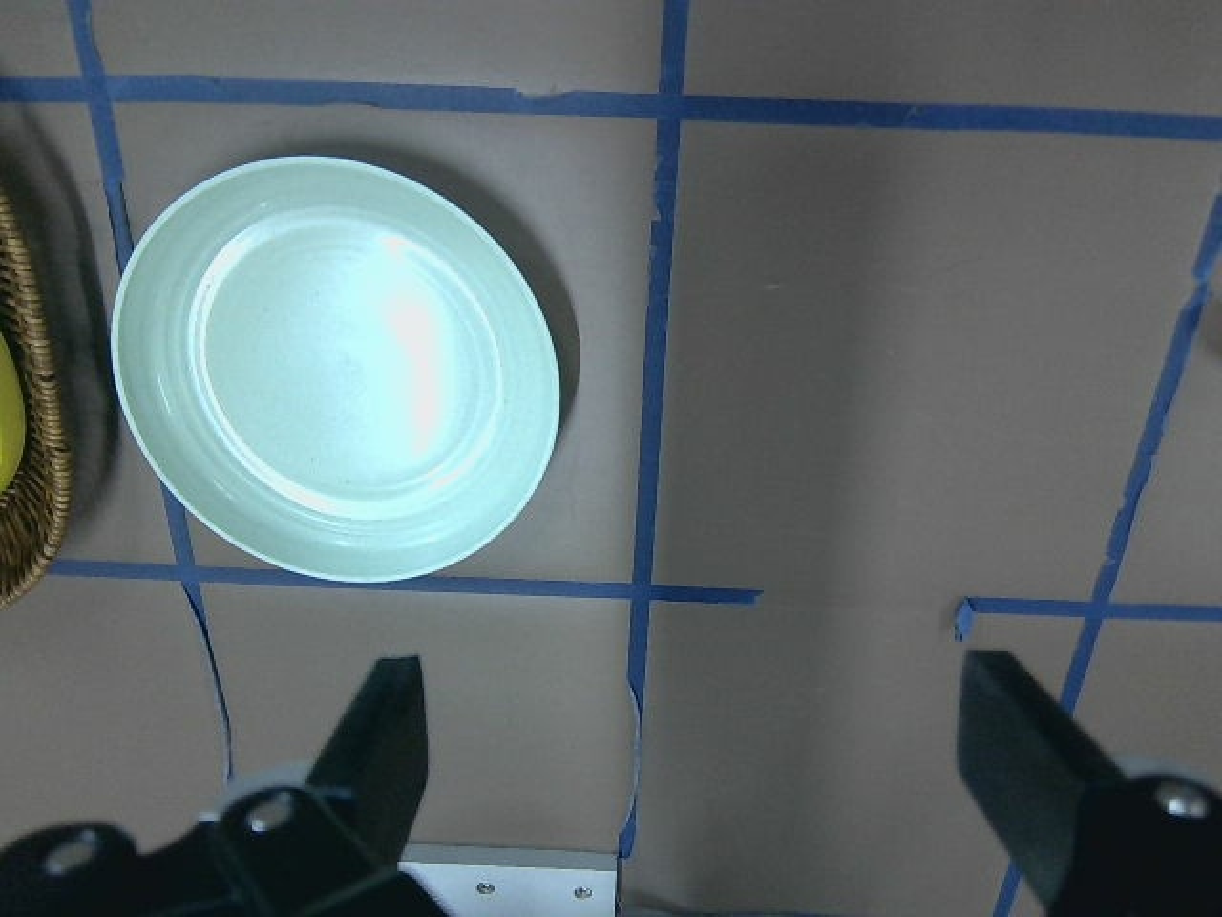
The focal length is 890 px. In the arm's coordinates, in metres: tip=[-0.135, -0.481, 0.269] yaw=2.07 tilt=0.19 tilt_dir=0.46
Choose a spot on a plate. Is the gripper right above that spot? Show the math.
Plate: pixel (333, 352)
Where the gripper would land: (667, 316)
Error right in the picture ≈ -0.152 m
Error up in the picture ≈ -0.013 m
Picture right, in the arm's axes = (cos(yaw), sin(yaw)) = (cos(2.07), sin(2.07)) = (-0.479, 0.878)
Picture up, in the arm's axes = (-sin(yaw), cos(yaw)) = (-0.878, -0.479)
Move = error right × picture right + error up × picture up = -0.152 × (-0.479, 0.878) + (-0.013) × (-0.878, -0.479) = (0.084, -0.127) m
Target = tip + move = (-0.135, -0.481) + (0.084, -0.127) = (-0.051, -0.608) m
Distance to move = √(0.084² + (-0.127)²) = 0.152 m
Lined up (within 0.02 m)? 0.152 ≥ 0.02, so no
